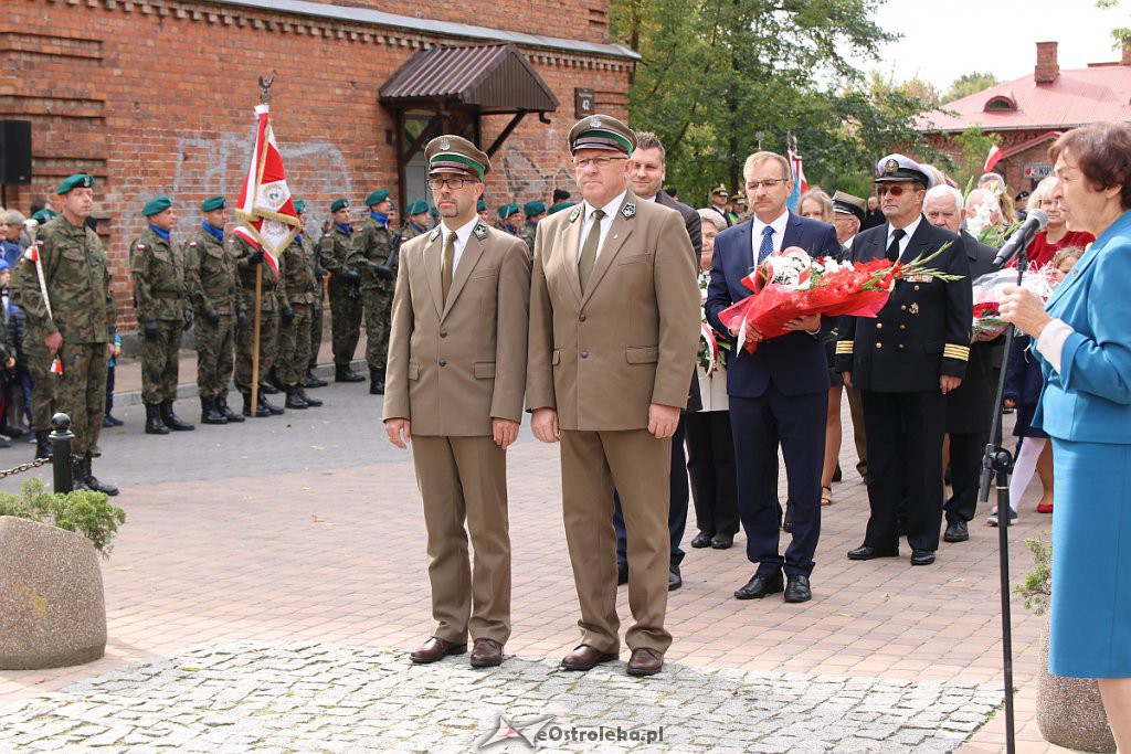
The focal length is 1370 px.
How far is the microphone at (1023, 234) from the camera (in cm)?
438.3
